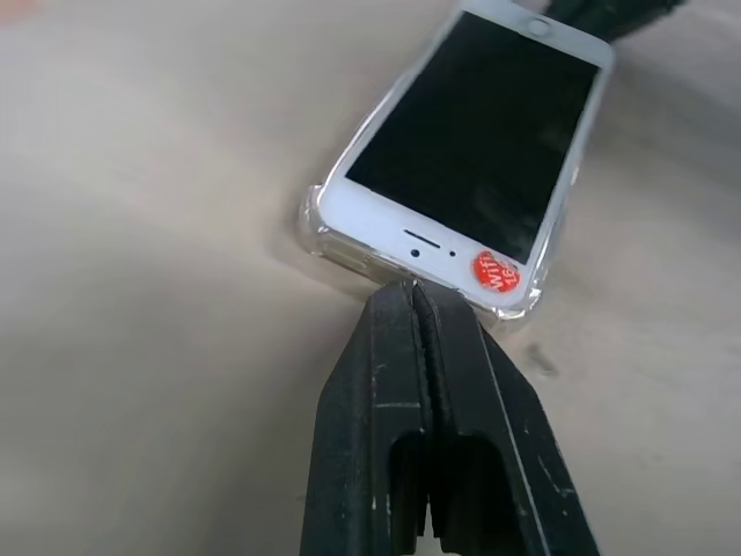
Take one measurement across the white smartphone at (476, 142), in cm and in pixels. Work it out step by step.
Real size ≈ 5.7 cm
Edge pixels: (385, 97), (568, 187)
Apparent size = √((568 − 385)² + (187 − 97)²) = 204 px
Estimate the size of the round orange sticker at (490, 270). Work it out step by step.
Real size ≈ 1.1 cm
Edge pixels: (474, 261), (516, 286)
Apparent size = √((516 − 474)² + (286 − 261)²) = 49 px
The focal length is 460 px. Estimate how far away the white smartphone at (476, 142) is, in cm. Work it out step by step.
Depth = focal length × real size / apparent size = 460 × 5.7 / 204 = 12.9 cm
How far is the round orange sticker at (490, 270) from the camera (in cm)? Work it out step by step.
Depth = focal length × real size / apparent size = 460 × 1.1 / 49 = 10.3 cm
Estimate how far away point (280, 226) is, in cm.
11.4
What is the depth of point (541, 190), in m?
0.12
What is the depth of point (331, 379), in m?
0.07
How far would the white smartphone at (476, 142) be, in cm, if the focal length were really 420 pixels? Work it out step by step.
Depth = focal length × real size / apparent size = 420 × 5.7 / 204 = 11.7 cm
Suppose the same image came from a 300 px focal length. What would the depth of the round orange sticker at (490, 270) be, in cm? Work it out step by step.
Depth = focal length × real size / apparent size = 300 × 1.1 / 49 = 6.7 cm
